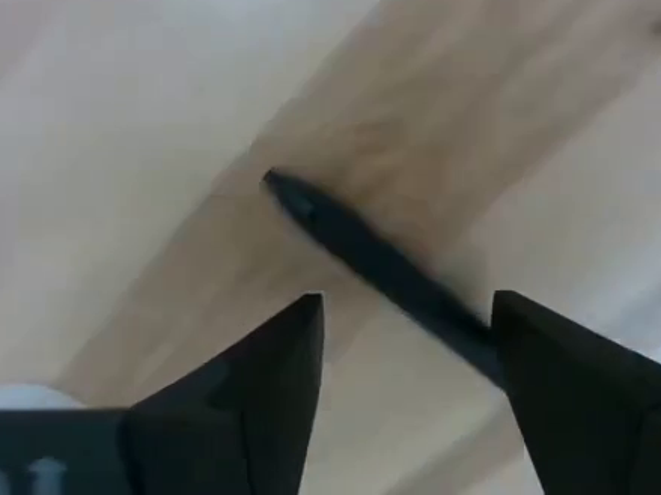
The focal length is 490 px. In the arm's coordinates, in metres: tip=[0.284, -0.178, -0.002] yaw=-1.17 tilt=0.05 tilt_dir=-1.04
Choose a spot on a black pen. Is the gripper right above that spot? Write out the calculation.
Black pen: pixel (378, 261)
Where the gripper would land: (405, 313)
Gap right in the picture ≈ -0.006 m
Gap up in the picture ≈ 0.013 m
Picture right, in the arm's axes = (cos(yaw), sin(yaw)) = (cos(-1.17), sin(-1.17)) = (0.390, -0.921)
Picture up, in the arm's axes = (-sin(yaw), cos(yaw)) = (0.921, 0.390)
Move = gap right × picture right + gap up × picture up = -0.006 × (0.390, -0.921) + 0.013 × (0.921, 0.390) = (0.010, 0.011) m
New position = tip + move = (0.284, -0.178) + (0.010, 0.011) = (0.294, -0.167) m
Distance to move = √(0.010² + 0.011²) = 0.015 m
Lined up (within 0.02 m)? 0.015 < 0.02, so yes
